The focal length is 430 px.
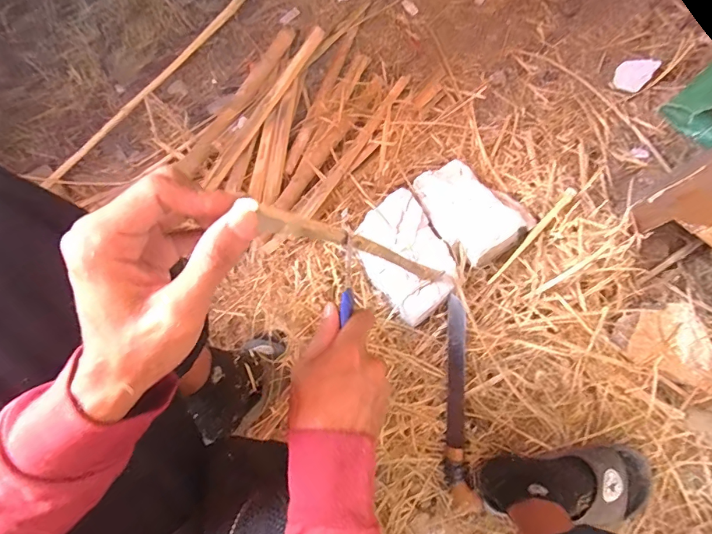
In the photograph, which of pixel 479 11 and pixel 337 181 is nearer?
pixel 337 181

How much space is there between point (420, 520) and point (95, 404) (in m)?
0.593

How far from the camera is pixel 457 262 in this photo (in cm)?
70.9

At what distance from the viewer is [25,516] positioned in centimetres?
24.3

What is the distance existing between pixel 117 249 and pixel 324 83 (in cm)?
83.6

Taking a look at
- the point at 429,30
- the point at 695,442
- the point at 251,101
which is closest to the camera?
the point at 695,442

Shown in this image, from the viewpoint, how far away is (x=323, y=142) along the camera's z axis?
0.860m

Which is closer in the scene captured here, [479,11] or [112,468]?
[112,468]

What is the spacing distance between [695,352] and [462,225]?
44.4cm

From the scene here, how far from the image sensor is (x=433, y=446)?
2.286 ft

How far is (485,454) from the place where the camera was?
26.95 inches

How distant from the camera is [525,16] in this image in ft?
3.282

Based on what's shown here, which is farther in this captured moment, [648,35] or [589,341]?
[648,35]

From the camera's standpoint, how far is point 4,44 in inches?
37.19

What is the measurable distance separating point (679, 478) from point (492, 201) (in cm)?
52.9

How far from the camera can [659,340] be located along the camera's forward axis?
27.32 inches

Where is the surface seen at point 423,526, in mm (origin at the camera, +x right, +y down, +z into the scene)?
(104, 399, 663)

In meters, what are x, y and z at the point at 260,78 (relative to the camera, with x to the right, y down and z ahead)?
(-0.202, -0.398, 0.911)

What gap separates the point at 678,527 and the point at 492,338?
0.395m

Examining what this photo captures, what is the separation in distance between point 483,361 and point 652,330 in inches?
11.54

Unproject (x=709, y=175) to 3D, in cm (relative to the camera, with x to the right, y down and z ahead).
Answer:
(48.1, -12.5, 58.6)

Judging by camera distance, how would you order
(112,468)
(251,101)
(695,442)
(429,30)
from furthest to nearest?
(429,30) > (251,101) > (695,442) > (112,468)

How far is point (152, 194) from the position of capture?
20.6 centimetres
